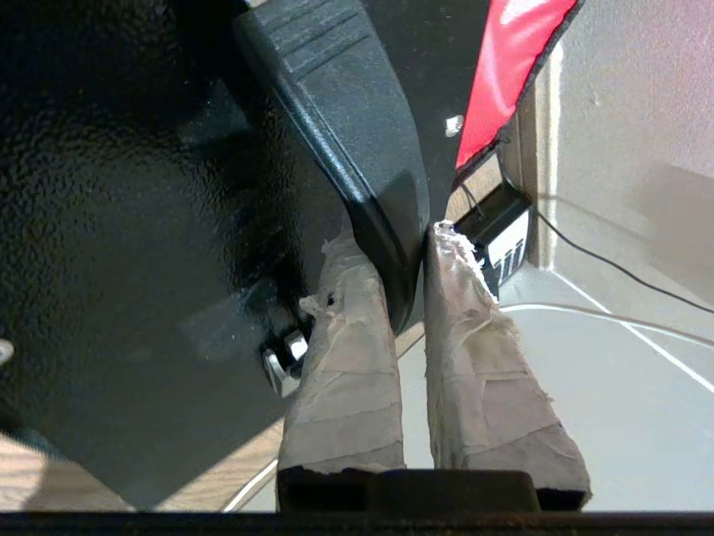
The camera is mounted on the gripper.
<question>By what amount is pixel (558, 196) deeper than pixel (656, 167)? Answer in a sentence.</question>
<answer>Pixel (558, 196) is 154 mm farther back.</answer>
<question>By what amount is pixel (598, 166) deeper than pixel (622, 39)? Answer in a sentence.</question>
<answer>Pixel (598, 166) is 129 mm farther back.</answer>
<question>By what amount is pixel (629, 344) deeper than pixel (576, 109)? Answer in a sentence.</question>
<answer>Pixel (629, 344) is 313 mm farther back.</answer>
<question>What distance is pixel (513, 200) from the camera at? Tell me briefly.</question>
<answer>Maybe 628 mm.</answer>
<question>Estimate the distance that separates pixel (576, 109) and pixel (622, 39). Tell me briefly.</question>
<answer>~94 mm</answer>
